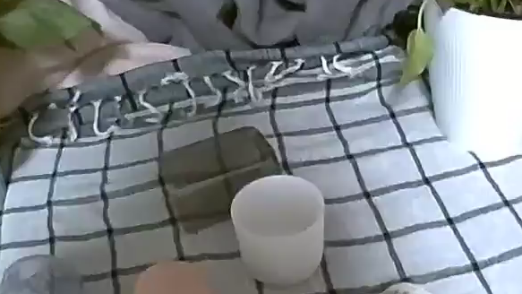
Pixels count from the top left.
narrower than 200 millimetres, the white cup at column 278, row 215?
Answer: yes
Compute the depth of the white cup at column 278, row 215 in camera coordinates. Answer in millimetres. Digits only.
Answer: 395
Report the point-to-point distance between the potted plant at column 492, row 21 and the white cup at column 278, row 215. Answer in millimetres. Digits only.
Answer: 234
